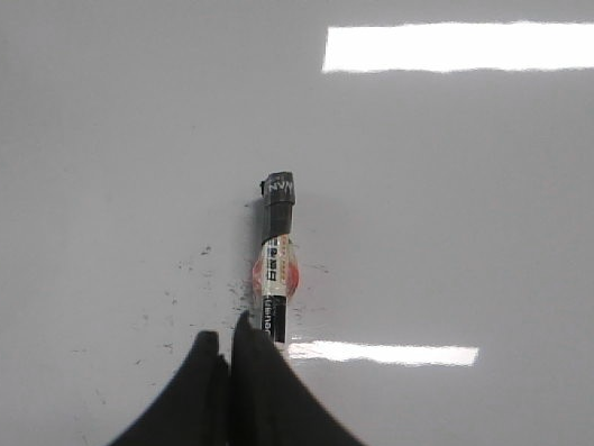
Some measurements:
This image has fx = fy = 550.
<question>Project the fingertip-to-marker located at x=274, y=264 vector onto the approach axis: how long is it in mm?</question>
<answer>214 mm along the approach axis.</answer>
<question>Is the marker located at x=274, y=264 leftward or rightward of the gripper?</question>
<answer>Easy: right.</answer>
